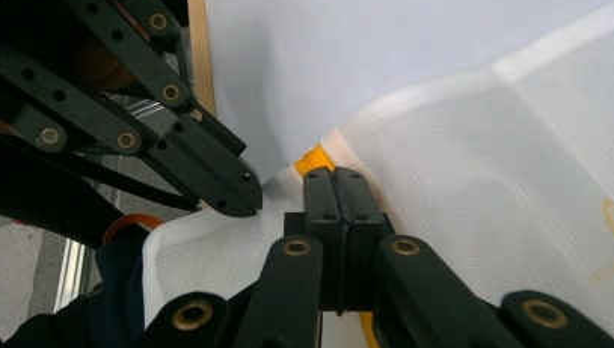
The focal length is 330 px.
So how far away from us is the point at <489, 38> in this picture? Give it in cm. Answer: 13.6
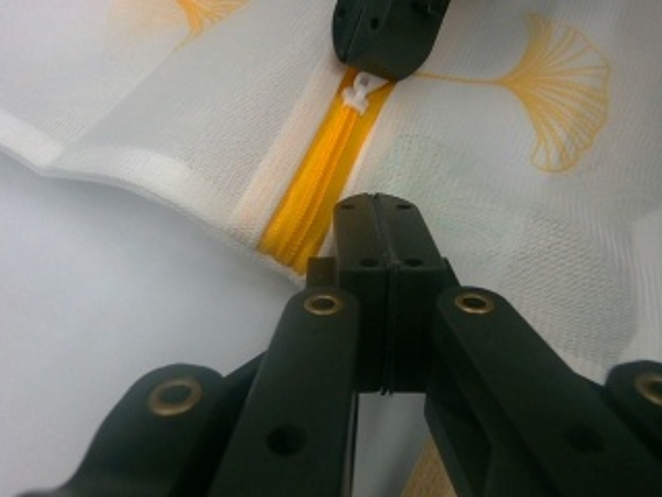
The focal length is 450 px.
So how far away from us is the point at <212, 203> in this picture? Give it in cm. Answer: 10.4
